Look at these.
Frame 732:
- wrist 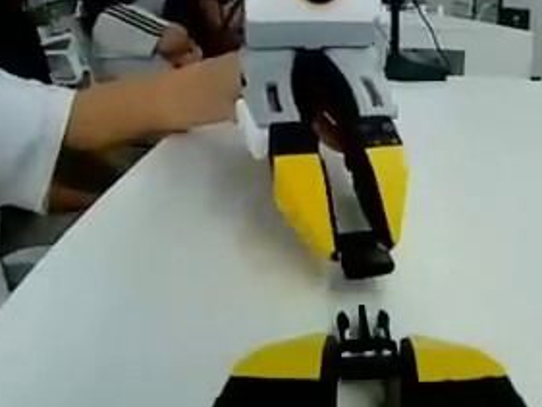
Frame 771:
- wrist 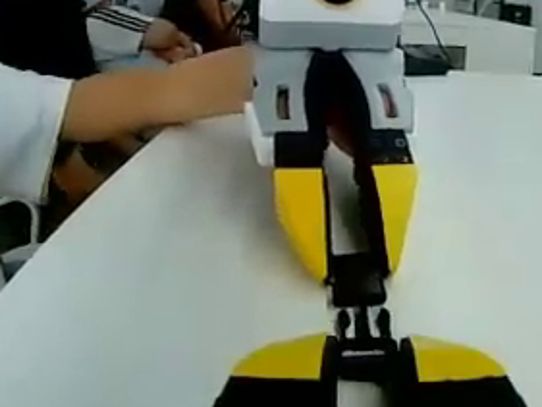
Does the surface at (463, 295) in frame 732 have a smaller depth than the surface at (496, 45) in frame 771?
yes

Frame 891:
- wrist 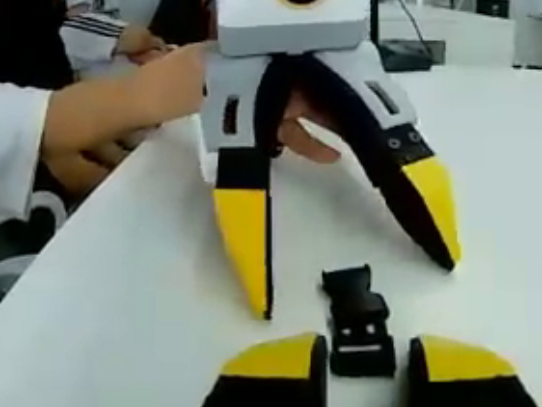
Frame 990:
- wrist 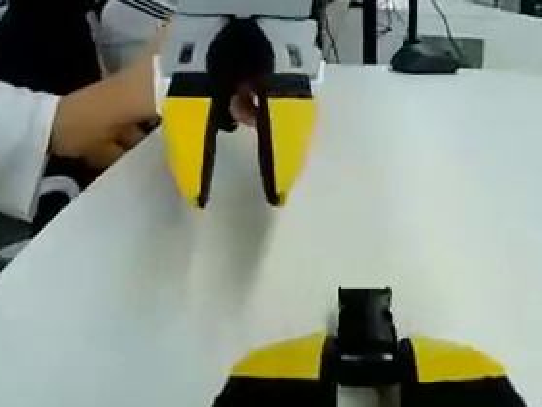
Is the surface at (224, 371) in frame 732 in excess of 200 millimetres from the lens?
no

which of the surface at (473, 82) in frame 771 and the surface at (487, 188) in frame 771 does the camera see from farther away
the surface at (473, 82) in frame 771

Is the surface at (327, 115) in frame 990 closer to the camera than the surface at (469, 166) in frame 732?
no

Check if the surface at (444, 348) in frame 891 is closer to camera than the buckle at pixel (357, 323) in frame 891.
yes

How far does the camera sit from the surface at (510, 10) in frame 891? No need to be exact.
about 3695 millimetres

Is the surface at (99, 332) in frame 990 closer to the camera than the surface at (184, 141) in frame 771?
yes

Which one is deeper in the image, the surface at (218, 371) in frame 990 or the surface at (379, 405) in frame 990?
the surface at (218, 371) in frame 990

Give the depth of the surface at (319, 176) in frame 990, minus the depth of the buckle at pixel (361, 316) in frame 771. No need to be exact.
114 millimetres

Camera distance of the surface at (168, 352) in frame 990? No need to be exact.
about 144 millimetres

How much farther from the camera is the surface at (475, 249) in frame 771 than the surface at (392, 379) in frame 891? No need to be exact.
52 millimetres

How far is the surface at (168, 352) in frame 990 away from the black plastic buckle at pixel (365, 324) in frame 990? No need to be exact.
about 73 millimetres

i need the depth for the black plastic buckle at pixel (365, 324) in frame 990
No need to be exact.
about 136 millimetres

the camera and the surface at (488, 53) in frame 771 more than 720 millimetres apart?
yes

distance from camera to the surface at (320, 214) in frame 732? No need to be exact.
about 166 millimetres

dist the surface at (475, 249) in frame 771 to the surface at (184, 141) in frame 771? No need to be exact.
about 245 millimetres

